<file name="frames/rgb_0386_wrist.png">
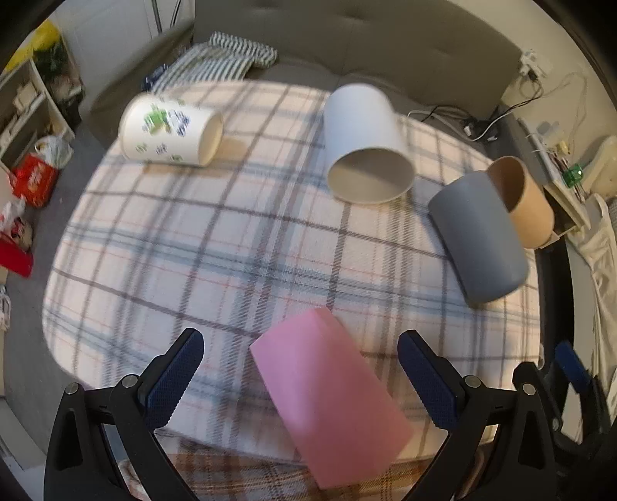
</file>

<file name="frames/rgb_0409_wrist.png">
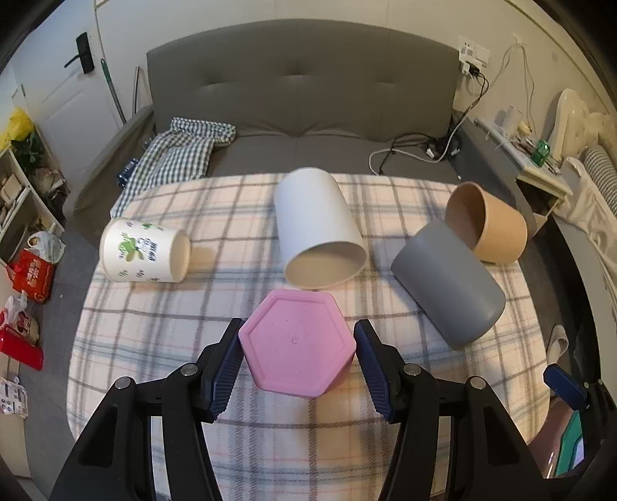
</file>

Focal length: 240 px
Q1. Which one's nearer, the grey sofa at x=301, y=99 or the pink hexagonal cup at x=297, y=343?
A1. The pink hexagonal cup

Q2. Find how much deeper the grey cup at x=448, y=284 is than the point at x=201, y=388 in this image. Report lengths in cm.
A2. 9.4 cm

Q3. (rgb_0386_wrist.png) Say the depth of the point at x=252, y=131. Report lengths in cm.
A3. 21.7 cm

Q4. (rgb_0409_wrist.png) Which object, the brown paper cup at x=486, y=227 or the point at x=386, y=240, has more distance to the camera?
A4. The point at x=386, y=240

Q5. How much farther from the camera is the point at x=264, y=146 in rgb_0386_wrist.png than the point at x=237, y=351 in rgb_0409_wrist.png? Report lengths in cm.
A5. 11.5 cm

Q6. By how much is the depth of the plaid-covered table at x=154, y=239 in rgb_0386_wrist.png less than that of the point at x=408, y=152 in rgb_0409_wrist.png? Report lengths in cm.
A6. 54.4 cm

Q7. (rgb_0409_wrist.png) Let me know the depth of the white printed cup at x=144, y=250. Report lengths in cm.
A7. 18.3 cm

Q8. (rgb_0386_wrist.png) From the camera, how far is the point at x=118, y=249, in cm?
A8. 16.5 cm

